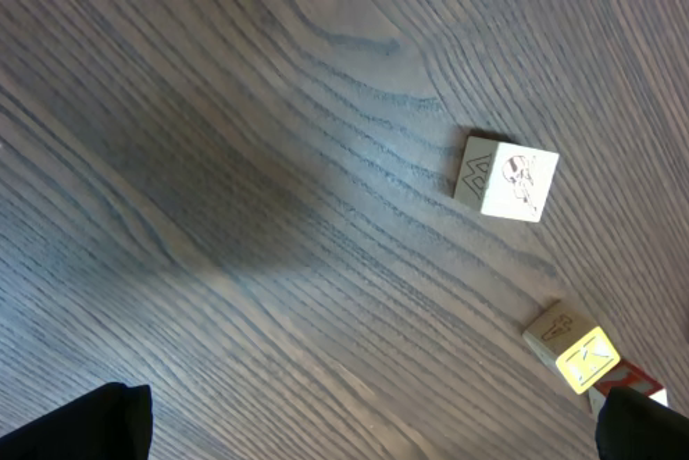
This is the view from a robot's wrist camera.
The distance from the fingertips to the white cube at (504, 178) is 13 cm.
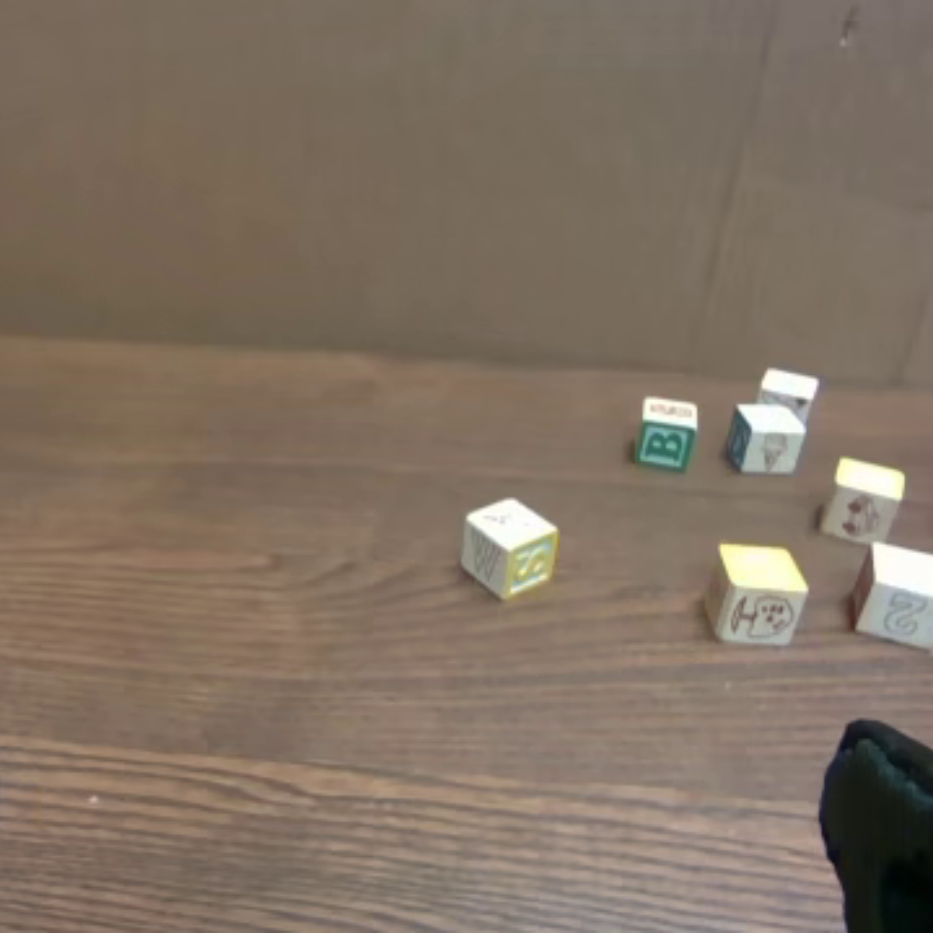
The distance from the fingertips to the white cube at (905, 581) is 34 cm.
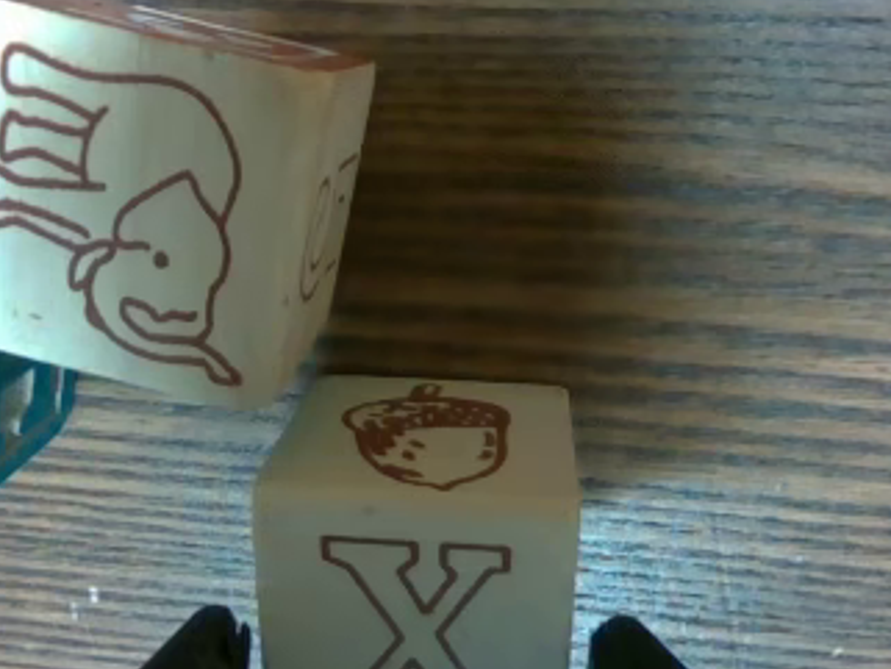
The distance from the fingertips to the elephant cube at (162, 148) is 6 cm.
